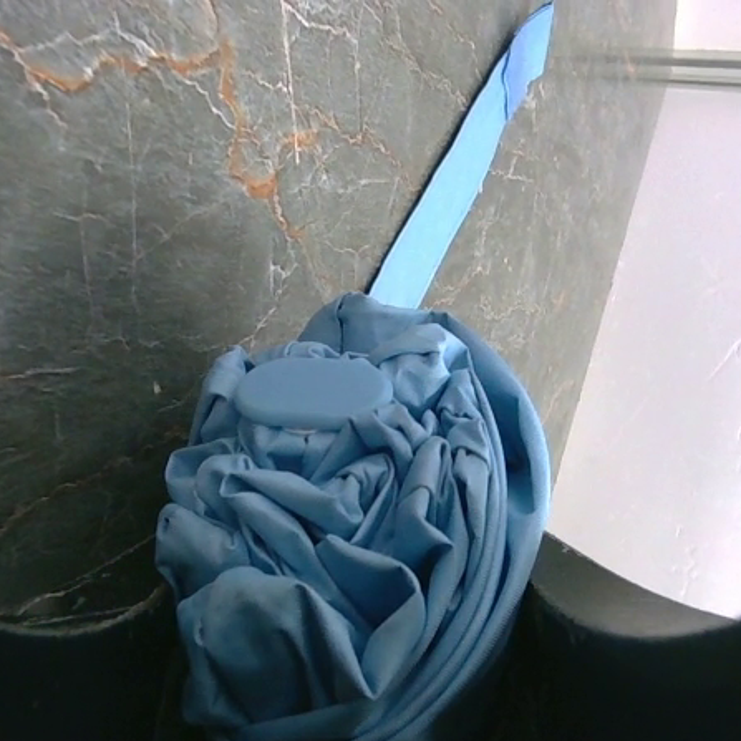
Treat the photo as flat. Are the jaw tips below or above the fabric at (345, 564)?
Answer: Above.
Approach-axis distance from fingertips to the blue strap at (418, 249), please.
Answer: Around 87 millimetres.
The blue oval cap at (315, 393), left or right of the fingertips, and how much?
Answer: Left: 5 millimetres.
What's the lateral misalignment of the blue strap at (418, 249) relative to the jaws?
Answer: Right: 19 millimetres.
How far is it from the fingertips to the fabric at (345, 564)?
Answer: Around 67 millimetres.
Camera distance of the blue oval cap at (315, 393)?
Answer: Around 94 millimetres.
